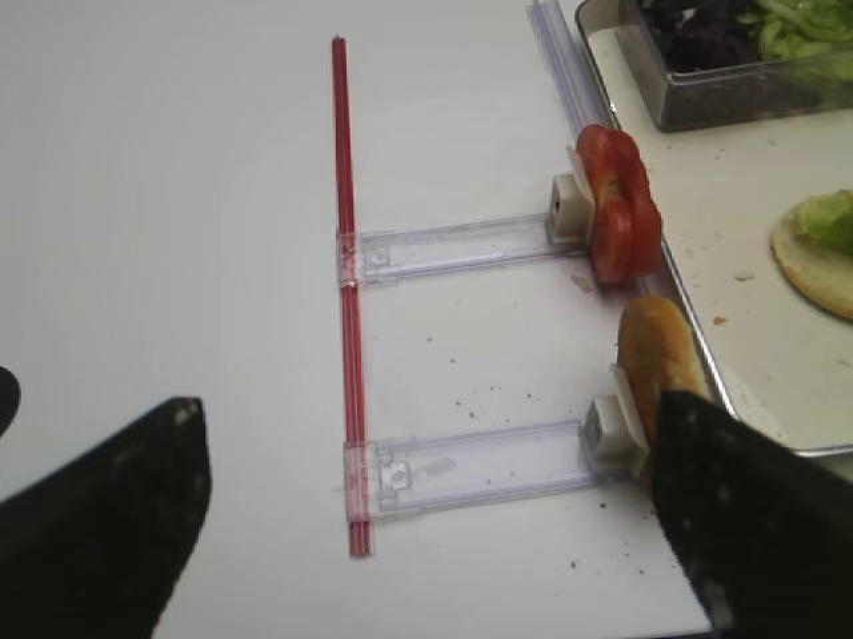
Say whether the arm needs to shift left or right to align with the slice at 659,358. right
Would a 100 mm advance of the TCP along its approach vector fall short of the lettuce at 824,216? Yes.
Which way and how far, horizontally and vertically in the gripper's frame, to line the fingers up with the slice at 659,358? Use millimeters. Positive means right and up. (94, -53)
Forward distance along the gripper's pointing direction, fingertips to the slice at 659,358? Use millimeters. 133
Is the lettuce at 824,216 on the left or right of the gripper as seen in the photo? right
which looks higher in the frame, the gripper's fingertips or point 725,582 The gripper's fingertips.
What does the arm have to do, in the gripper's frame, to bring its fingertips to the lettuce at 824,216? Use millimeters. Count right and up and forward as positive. (223, -27, 253)
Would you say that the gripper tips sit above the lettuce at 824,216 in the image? No.
